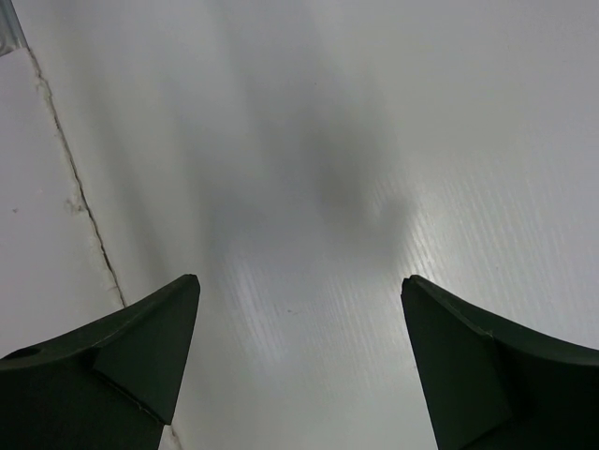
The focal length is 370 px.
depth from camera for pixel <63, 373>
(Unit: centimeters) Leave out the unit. 6.6
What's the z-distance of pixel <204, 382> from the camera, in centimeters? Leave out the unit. 28.3
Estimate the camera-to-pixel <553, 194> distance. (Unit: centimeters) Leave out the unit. 23.5
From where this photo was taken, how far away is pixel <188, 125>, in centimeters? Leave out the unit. 26.4
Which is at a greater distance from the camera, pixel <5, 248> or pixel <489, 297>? pixel <5, 248>
